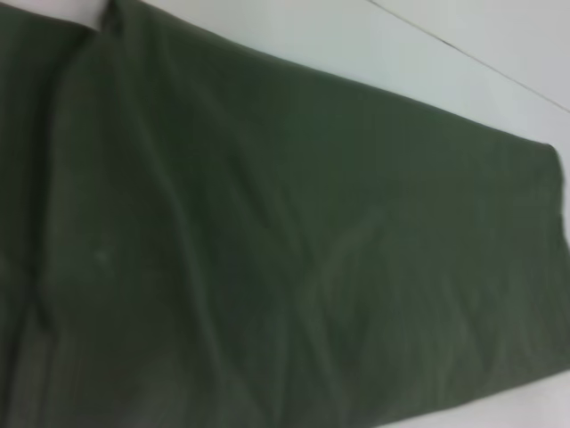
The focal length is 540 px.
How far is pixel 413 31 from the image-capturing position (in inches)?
18.69

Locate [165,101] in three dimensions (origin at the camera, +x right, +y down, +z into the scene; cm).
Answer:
(-5.9, -6.0, 28.0)

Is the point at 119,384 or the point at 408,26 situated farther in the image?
the point at 408,26

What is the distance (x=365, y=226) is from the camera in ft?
1.202

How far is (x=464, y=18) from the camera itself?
0.551 m

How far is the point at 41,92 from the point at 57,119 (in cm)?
1.4

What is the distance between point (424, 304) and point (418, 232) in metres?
0.055

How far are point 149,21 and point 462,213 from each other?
29.8 centimetres

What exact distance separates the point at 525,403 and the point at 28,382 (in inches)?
15.74

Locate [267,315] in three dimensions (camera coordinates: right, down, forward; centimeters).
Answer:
(-0.6, 5.2, 28.7)

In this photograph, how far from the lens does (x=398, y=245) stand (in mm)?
387

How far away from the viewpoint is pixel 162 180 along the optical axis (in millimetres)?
265

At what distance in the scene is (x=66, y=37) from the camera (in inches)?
9.93

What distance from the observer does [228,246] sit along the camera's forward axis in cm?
28.2

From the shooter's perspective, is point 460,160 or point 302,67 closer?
point 302,67

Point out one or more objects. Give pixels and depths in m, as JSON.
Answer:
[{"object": "shirt", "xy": [267, 249], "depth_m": 0.300}]

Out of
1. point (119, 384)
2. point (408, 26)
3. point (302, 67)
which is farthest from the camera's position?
point (408, 26)

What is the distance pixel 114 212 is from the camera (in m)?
0.244
